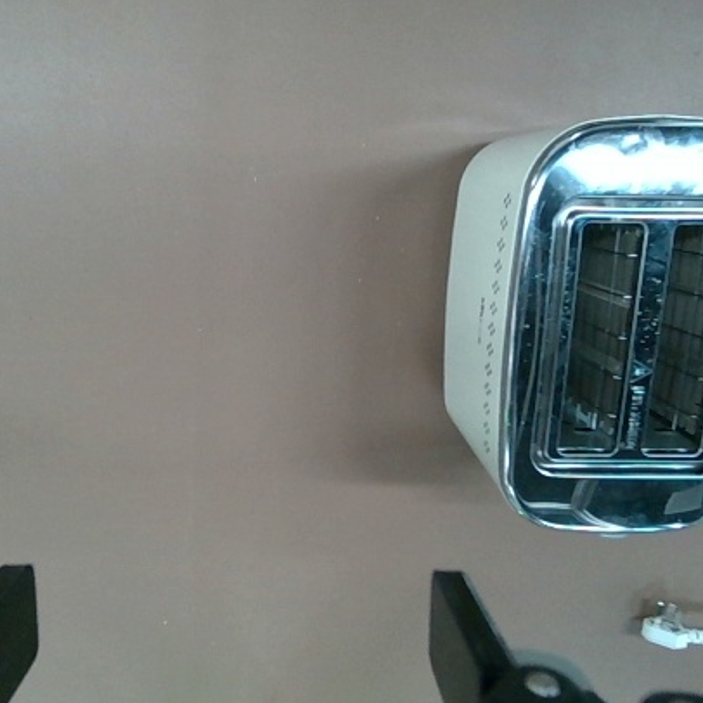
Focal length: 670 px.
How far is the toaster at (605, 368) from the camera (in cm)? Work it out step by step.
Actual span ≈ 24.7 cm
Opposite edges: (588, 529), (632, 118)
Span in pixels = sqrt((632 - 588)^2 + (529 - 118)^2) = 413 px
Depth = focal length * actual span / span in pixels = 670 * 24.7 / 413 = 40.1 cm
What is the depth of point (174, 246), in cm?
55.7
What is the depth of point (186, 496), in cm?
60.6
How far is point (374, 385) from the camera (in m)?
0.583
